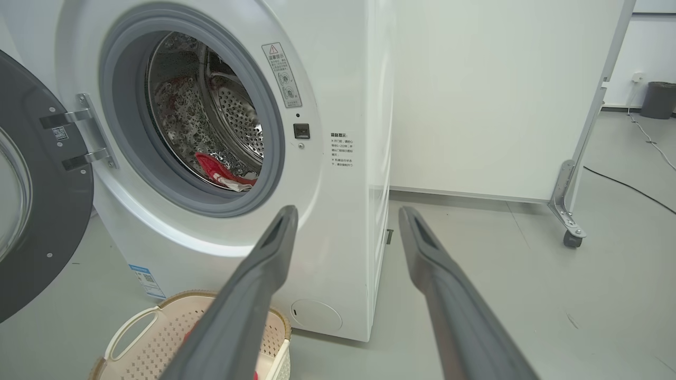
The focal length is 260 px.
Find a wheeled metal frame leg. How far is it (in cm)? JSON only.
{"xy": [573, 236], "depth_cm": 71.3}
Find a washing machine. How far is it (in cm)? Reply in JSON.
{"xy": [196, 112], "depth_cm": 65.8}
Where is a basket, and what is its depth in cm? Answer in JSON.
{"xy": [139, 363], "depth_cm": 41.6}
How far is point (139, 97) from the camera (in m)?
0.430
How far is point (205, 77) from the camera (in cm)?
66.2
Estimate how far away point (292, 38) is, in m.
0.264
